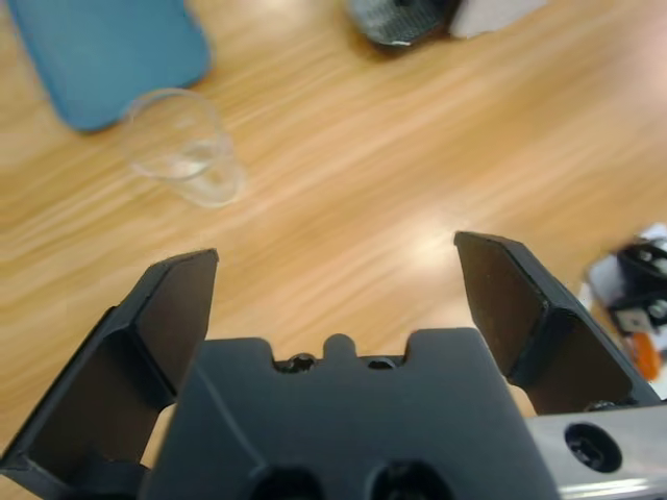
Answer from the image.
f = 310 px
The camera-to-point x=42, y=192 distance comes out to 296 mm.
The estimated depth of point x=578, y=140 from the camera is 331 mm.
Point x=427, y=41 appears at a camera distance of 328 mm.
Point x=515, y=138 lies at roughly 327 mm from the camera.
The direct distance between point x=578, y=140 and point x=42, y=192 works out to 555 mm.
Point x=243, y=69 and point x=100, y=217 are 204 mm apart.
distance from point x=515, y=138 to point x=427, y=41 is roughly 139 mm
